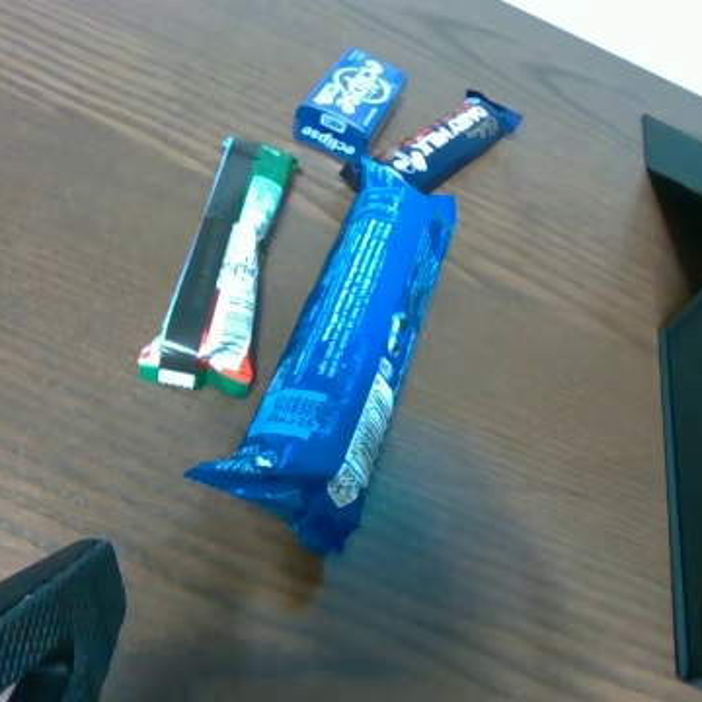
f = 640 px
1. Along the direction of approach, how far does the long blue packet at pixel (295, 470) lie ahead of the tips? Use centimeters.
8.0 centimeters
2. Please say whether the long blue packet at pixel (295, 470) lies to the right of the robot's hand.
nope
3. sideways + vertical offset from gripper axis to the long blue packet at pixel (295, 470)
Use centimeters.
left: 3.2 centimeters, then down: 4.0 centimeters
